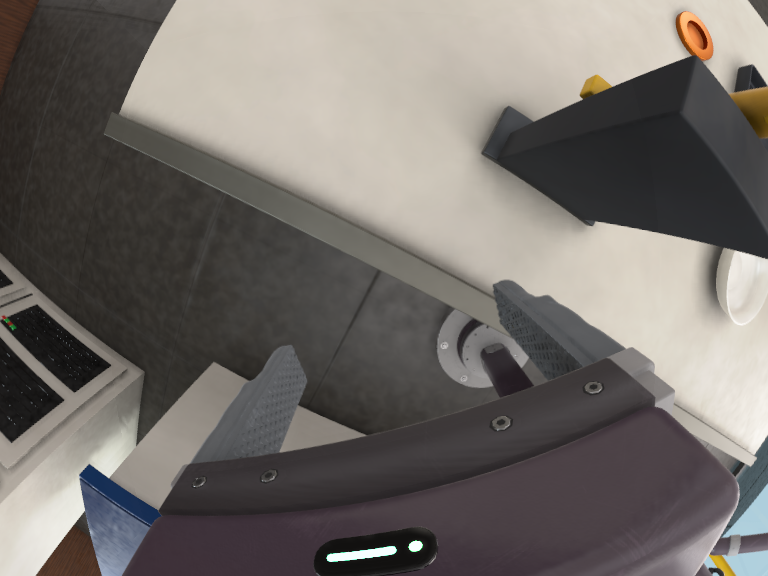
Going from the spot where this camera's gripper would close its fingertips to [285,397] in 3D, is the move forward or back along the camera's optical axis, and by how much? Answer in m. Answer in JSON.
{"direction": "back", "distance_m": 0.028}

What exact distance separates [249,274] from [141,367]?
2.405 ft

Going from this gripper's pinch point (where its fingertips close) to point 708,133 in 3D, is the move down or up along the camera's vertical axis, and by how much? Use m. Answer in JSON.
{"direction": "up", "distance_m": 0.087}

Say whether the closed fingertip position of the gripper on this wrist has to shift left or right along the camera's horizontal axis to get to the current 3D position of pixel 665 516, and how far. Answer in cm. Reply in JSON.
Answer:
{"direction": "right", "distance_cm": 3.1}

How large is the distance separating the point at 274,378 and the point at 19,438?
1.275 m

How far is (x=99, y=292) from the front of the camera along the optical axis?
119.2 centimetres

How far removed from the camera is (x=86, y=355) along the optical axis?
1.098 meters

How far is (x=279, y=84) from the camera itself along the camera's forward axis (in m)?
0.318

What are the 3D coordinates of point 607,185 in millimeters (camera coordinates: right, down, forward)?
(158, -72, 207)

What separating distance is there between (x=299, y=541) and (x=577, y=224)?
1.317 ft

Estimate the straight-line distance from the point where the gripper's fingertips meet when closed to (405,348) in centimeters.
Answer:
107.0

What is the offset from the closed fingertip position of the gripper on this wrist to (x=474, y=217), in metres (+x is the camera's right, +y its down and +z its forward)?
(0.088, -0.098, 0.170)

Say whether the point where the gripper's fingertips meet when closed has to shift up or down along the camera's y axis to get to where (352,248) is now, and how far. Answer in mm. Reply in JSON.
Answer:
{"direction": "up", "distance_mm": 64}

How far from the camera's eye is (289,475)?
0.066m

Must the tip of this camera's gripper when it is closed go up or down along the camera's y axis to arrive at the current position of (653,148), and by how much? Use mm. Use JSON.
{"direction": "up", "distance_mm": 91}

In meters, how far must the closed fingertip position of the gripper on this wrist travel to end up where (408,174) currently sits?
0.213

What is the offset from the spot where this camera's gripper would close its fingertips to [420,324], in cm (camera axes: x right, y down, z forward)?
(12.0, 10.1, 102.8)

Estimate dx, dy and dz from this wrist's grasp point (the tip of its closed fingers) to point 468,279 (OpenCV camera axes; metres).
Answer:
(0.084, -0.034, 0.186)

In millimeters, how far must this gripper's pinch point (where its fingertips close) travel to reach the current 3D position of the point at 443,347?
1025

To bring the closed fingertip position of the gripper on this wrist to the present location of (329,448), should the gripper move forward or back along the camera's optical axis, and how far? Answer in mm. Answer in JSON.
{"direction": "back", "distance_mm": 112}
